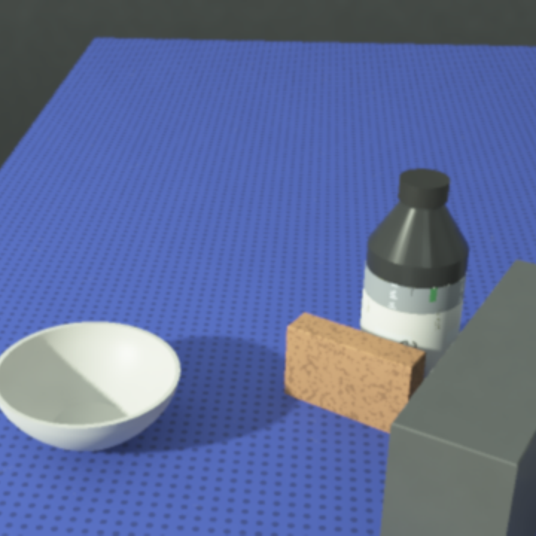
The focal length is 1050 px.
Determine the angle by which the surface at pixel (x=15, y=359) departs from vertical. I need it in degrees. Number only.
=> 20
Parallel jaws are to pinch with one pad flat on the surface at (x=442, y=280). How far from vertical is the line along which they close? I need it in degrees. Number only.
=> 90
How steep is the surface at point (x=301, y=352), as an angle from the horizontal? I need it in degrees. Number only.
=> 90
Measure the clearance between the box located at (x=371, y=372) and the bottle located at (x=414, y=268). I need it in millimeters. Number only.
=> 7
